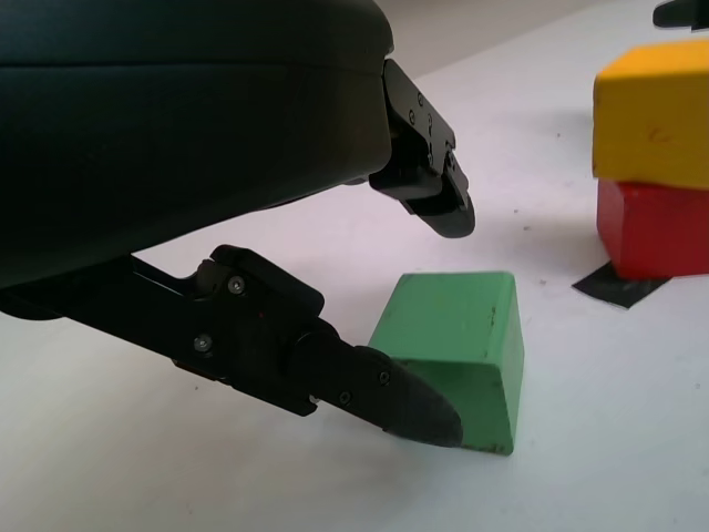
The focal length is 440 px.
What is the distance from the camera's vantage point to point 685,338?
175mm

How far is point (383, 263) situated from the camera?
0.281 m

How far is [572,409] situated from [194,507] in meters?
0.156

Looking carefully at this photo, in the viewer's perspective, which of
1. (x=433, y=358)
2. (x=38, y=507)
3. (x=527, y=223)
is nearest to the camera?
(x=433, y=358)

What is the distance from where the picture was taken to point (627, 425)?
153mm

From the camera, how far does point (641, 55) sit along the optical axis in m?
0.179

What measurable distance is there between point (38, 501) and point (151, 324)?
0.195 metres

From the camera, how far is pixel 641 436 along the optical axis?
14.9 centimetres

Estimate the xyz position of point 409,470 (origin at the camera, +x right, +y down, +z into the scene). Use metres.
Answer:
(0.021, 0.079, 0.163)

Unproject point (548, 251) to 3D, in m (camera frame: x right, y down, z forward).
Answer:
(0.110, -0.006, 0.246)

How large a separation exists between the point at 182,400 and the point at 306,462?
0.296ft

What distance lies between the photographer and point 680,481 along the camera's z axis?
0.134 metres

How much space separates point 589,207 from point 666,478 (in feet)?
0.571

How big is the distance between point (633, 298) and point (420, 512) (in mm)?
137

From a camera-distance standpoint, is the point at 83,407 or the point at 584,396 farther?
the point at 83,407

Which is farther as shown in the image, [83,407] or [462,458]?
[83,407]

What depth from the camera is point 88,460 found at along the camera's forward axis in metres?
0.215

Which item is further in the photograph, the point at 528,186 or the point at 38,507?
the point at 528,186

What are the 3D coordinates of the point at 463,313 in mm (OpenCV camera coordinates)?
(37, 18, 149)

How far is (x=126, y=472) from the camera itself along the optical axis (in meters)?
0.202

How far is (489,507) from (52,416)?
245 millimetres

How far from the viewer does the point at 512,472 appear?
0.496ft

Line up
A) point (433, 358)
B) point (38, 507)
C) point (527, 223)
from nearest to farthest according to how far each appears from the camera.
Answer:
1. point (433, 358)
2. point (38, 507)
3. point (527, 223)
